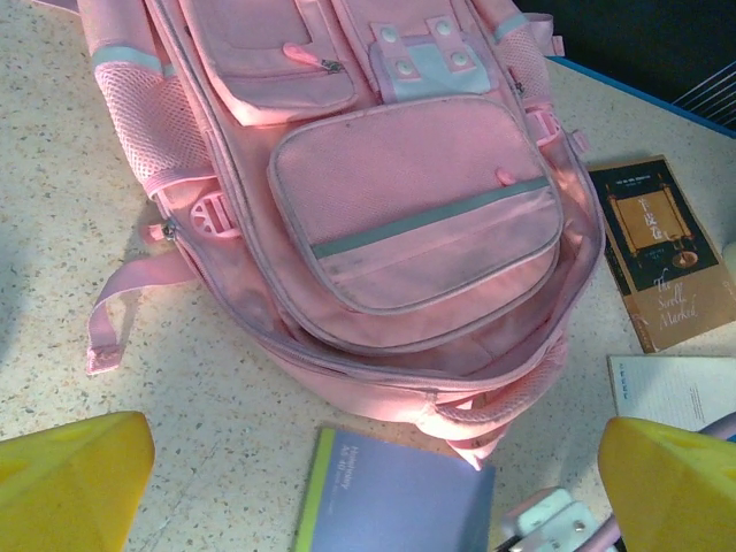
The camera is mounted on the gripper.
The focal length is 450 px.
1. Camera distance of the spot at pixel column 300, row 186?
(A) 0.30 meters
(B) 0.18 meters
A
2. I'd like the distance from the camera to the spot at pixel column 138, row 360.
(A) 0.57 meters
(B) 0.29 meters
B
3. Give me the range from the camera to the spot at pixel column 122, row 85.
(A) 0.39 meters
(B) 0.19 meters
(C) 0.27 meters
C
4. From where this photo was taken, how far away is the spot at pixel column 62, row 351?
(A) 0.27 meters
(B) 0.16 meters
(C) 0.48 meters
A
